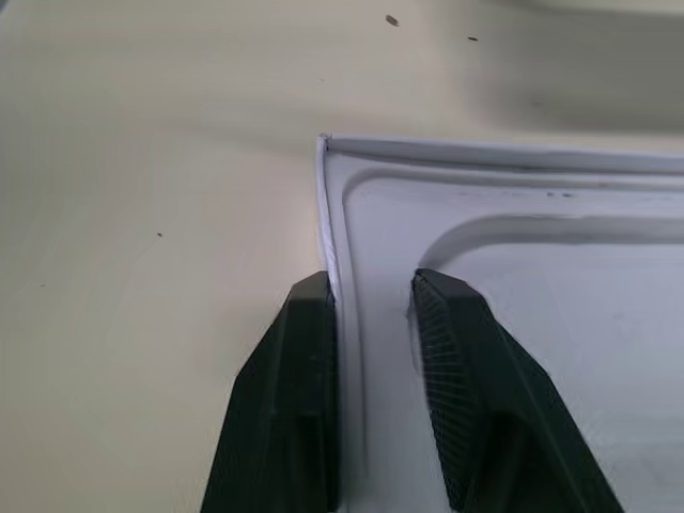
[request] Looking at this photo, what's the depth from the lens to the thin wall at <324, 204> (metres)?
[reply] 0.105 metres from the camera.
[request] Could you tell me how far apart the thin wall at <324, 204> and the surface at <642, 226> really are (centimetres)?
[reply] Just about 8.9 centimetres.
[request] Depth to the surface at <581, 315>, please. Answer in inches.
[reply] Approximately 4.1 inches.
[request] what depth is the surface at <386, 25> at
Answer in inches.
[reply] It's 6.7 inches away.
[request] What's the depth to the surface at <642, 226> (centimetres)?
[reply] Roughly 11.6 centimetres from the viewpoint.
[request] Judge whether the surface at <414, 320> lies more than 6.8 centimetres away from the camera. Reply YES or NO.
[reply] YES
